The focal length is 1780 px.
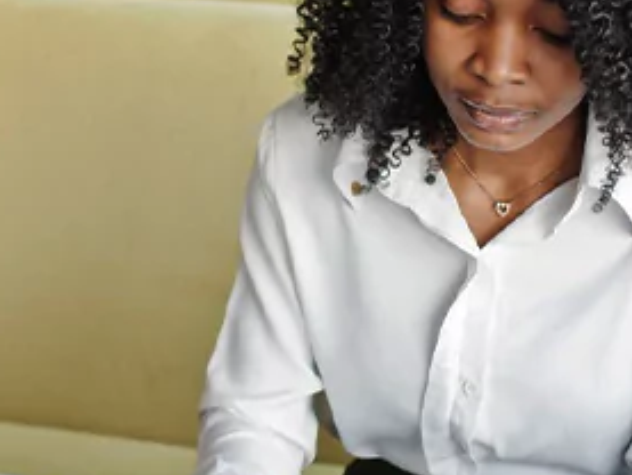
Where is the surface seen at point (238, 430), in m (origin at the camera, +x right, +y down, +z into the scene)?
(-0.06, 0.14, 1.31)

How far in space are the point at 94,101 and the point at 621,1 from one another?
70cm

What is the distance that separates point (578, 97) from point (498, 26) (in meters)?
0.09

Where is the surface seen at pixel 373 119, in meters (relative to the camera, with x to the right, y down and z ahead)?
(0.04, -0.08, 1.24)

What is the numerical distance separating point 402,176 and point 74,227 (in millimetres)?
526

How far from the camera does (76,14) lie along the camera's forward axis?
1691 millimetres

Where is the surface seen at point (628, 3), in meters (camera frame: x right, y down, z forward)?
(0.19, -0.15, 1.11)

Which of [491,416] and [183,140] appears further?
[183,140]

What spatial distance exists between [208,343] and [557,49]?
0.68m

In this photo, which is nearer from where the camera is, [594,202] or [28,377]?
[594,202]

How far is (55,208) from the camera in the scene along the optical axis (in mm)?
1701

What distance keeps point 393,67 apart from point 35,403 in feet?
2.39

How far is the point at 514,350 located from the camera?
1.28 metres

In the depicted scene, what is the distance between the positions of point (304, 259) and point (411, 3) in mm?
228

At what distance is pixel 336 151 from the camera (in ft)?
4.23

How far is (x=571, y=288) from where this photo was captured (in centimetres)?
127

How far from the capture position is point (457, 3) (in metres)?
1.13

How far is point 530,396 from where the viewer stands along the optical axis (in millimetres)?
1296

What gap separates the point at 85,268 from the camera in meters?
1.71

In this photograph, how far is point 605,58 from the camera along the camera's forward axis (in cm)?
112
